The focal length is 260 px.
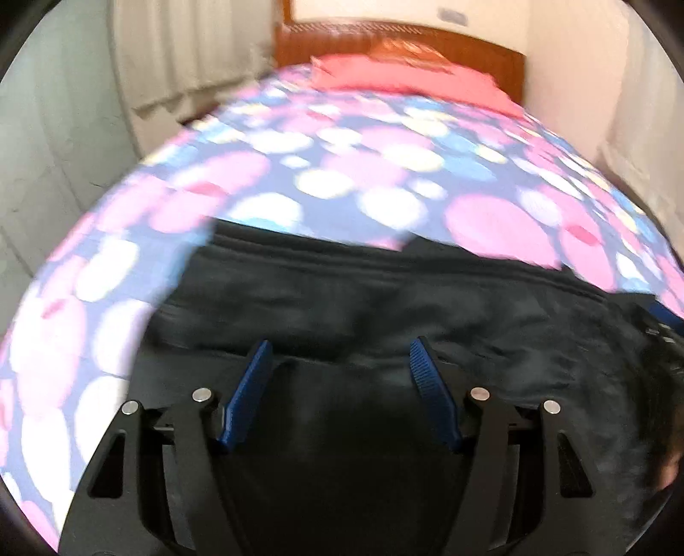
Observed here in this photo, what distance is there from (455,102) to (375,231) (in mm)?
906

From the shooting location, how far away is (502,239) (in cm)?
26.8

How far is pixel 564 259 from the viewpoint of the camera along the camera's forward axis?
0.814 ft

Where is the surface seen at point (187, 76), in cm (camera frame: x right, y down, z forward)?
(-96.9, -127.9, 108.3)

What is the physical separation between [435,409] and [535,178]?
20.24 inches

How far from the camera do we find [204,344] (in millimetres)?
160

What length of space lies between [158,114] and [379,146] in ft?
6.607

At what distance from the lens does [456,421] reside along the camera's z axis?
6.2cm

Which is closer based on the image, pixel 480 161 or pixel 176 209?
pixel 176 209

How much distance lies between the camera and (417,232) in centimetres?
27.3

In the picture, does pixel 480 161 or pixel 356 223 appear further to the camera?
pixel 480 161

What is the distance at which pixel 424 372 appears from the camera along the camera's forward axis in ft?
0.316

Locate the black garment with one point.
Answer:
(385,299)

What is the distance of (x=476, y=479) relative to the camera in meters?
0.039

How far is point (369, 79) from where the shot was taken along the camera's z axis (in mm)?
825

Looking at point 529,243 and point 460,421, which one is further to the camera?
point 529,243

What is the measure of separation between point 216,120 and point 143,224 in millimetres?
511

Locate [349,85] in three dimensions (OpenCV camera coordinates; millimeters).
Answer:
(36, -766, 845)
